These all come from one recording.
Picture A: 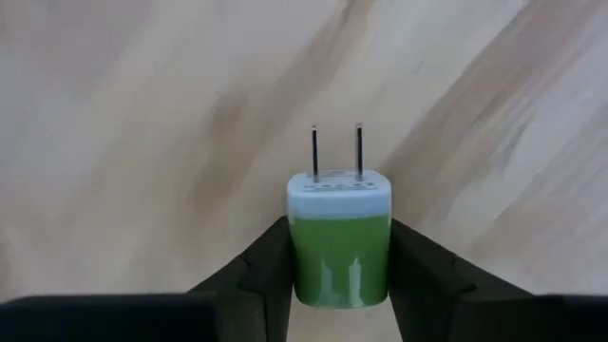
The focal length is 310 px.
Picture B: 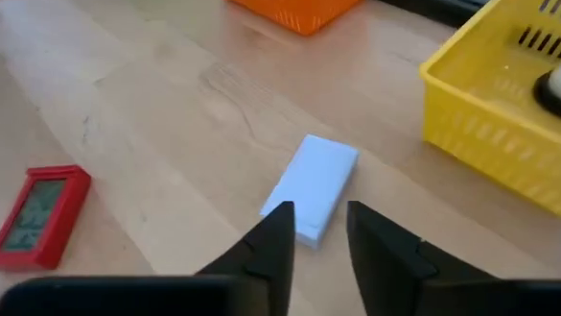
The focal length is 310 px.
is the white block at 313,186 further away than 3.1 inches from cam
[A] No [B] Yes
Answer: [B]
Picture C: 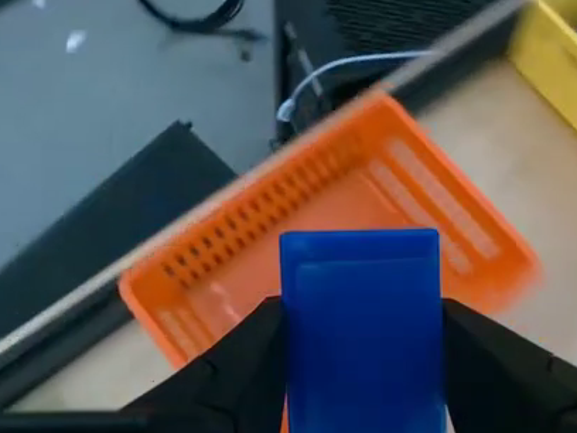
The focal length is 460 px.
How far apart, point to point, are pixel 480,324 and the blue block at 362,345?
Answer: 0.9 inches
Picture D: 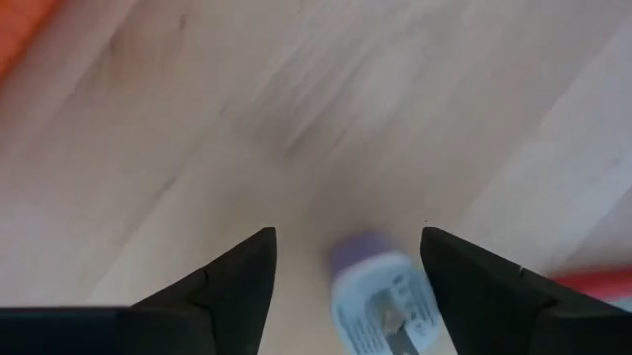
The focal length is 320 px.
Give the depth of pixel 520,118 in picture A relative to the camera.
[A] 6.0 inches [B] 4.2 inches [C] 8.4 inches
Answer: [B]
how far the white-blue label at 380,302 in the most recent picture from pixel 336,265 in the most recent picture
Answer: 0.8 inches
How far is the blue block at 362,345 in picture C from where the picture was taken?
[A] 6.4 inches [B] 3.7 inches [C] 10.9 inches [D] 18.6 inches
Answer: [B]
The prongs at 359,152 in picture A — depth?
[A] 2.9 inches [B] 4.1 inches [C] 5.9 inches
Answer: [B]
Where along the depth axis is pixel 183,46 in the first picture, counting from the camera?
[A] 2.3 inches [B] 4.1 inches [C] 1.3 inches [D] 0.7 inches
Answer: [B]
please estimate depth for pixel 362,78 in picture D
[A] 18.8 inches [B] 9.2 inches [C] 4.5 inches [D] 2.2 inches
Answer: [C]
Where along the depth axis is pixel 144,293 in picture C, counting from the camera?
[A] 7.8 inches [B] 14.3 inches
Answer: [A]
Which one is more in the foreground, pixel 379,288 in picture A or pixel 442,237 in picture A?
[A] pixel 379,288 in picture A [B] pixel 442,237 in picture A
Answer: [A]
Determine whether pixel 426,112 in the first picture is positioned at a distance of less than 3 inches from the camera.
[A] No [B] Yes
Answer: [A]
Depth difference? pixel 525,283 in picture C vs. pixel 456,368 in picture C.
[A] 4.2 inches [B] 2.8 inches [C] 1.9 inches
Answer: [A]
